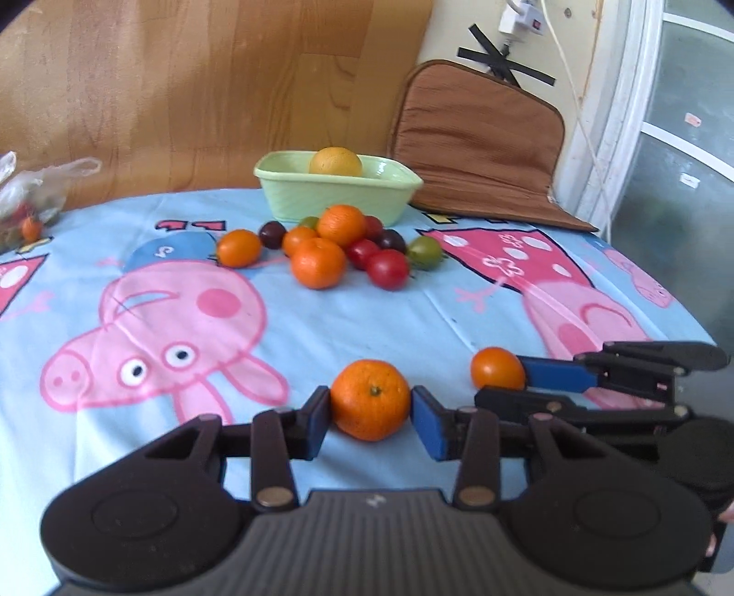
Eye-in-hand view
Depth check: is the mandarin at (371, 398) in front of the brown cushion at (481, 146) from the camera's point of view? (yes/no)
Yes.

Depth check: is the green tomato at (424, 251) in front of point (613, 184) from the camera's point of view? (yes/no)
Yes.

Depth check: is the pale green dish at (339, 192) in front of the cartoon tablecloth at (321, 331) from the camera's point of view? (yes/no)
No.

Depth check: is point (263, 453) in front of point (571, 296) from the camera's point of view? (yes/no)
Yes.

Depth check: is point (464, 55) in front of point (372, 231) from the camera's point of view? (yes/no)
No.

